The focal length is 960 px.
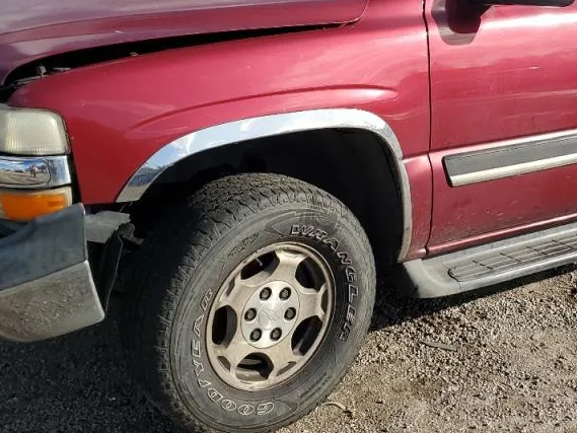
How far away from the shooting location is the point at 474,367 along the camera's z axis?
3.58 m

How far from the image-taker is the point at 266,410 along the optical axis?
3096mm

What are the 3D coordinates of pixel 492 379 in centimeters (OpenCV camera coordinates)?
(74, 59, 349)

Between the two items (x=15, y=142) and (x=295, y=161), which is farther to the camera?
(x=295, y=161)

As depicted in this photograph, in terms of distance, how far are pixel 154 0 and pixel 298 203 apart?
2.54 ft

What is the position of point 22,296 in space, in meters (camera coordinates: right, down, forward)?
(-0.70, 0.21, 2.70)

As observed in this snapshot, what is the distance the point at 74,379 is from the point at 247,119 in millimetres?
1258

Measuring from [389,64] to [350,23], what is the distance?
18 cm

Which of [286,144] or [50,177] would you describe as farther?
[286,144]

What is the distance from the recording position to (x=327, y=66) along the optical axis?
2.92 meters

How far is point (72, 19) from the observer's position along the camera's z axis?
2823mm

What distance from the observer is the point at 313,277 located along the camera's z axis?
10.3ft

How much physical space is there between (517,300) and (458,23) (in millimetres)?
1489

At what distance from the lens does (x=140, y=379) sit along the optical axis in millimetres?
2924

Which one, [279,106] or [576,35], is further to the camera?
[576,35]

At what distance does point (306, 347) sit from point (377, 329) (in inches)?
30.2

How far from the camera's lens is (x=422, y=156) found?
3.19 meters

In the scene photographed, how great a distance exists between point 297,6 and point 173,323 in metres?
1.02

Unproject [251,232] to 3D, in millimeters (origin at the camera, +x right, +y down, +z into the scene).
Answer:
(-104, 46, 2871)

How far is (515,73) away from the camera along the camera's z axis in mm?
3285

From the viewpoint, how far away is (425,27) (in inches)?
122
